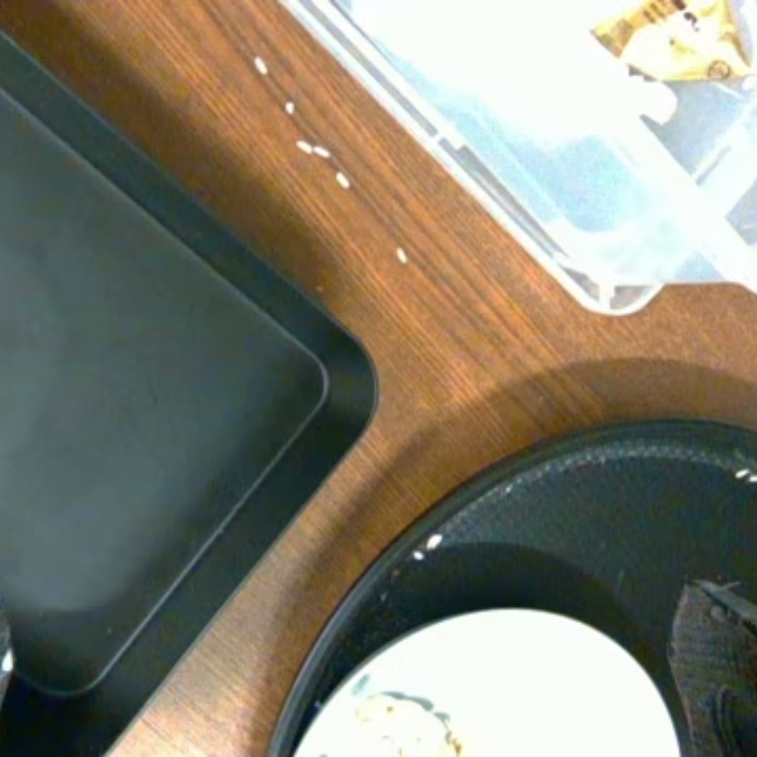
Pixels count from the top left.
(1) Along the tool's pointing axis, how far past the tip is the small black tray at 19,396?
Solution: Approximately 153 millimeters
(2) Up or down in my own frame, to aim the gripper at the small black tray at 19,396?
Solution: Down
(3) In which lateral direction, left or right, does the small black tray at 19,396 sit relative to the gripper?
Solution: Left
